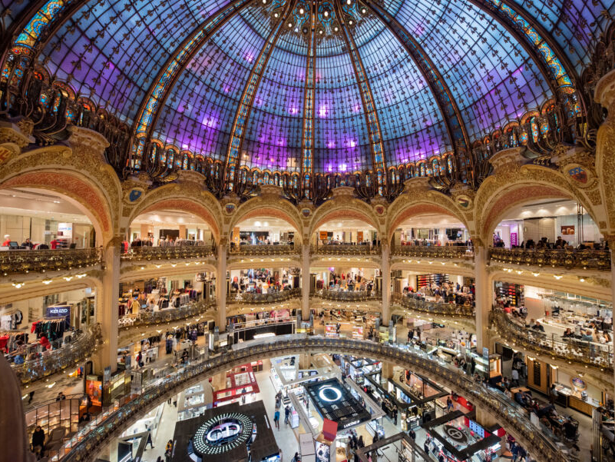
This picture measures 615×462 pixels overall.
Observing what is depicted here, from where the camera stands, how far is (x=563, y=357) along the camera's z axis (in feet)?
47.9

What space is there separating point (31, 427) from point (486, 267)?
91.7 feet

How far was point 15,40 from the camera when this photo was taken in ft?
43.4

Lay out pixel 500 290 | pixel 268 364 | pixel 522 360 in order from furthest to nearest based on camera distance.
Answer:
pixel 268 364 > pixel 500 290 > pixel 522 360

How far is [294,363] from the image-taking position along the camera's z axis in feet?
98.5

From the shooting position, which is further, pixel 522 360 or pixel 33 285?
pixel 522 360

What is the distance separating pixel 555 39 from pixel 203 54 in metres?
21.6

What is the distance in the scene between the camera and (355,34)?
73.9 ft

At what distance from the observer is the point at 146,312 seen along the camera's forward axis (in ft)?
71.5

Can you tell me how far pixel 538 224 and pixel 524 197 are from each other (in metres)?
7.45

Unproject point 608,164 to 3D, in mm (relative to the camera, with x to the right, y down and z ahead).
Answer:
(13065, -2894, 12233)

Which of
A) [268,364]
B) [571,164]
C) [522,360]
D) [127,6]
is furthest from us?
[268,364]

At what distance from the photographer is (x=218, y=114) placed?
25218mm

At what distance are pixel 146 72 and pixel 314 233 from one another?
763 inches

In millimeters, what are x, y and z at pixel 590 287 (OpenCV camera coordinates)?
(14156, 2804, 14156)

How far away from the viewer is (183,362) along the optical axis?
2238 cm

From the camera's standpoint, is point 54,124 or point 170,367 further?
point 170,367

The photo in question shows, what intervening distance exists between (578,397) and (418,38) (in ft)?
84.0

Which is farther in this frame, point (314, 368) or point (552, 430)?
point (314, 368)

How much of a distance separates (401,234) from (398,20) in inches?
806

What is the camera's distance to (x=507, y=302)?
2411 centimetres

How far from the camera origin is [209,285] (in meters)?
28.3

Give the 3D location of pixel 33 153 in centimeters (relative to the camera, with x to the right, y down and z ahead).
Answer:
(-1284, -365, 1443)
